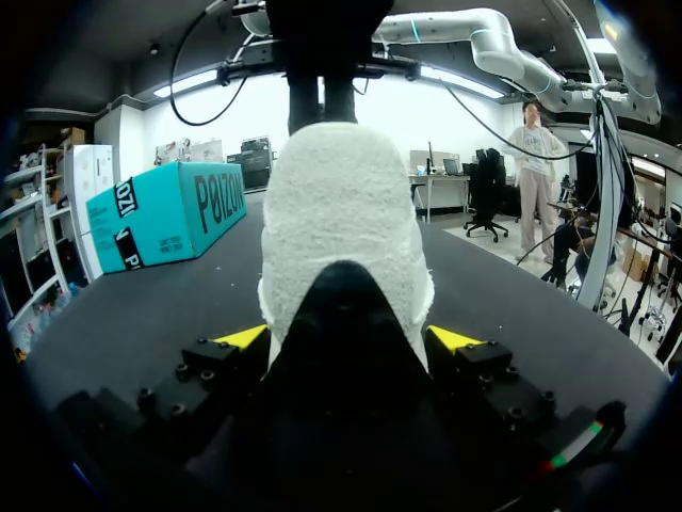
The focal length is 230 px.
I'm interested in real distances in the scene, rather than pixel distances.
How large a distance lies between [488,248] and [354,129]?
2.628 m

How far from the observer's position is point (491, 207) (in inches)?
85.97

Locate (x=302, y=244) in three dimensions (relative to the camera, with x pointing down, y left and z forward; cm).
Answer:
(-0.2, 1.4, 7.5)

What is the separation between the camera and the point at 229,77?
0.106 meters

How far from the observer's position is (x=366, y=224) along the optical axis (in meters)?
0.074

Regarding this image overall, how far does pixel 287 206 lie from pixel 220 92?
11.717 ft

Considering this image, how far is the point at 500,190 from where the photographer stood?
6.626 ft

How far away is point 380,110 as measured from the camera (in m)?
2.807

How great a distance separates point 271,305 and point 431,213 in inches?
147.57

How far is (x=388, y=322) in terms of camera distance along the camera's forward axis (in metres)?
0.068

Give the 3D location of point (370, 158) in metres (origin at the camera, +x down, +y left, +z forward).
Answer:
(-0.032, -0.009, 0.074)

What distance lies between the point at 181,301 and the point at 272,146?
2.996m

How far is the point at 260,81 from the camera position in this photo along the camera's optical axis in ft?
7.588

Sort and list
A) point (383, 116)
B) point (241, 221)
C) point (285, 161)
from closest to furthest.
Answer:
point (285, 161) → point (241, 221) → point (383, 116)

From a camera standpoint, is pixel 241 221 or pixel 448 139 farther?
pixel 448 139

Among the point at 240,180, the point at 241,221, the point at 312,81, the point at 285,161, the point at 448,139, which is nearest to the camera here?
the point at 285,161

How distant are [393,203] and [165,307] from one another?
24.0 cm

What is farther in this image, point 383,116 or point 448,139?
point 448,139

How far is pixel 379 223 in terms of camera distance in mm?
75

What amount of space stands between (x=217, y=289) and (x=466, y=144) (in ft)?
13.792

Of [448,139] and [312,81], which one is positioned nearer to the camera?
[312,81]

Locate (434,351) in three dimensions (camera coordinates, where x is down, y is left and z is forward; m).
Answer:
(0.046, -0.041, 0.091)

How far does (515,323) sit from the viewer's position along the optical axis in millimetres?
128
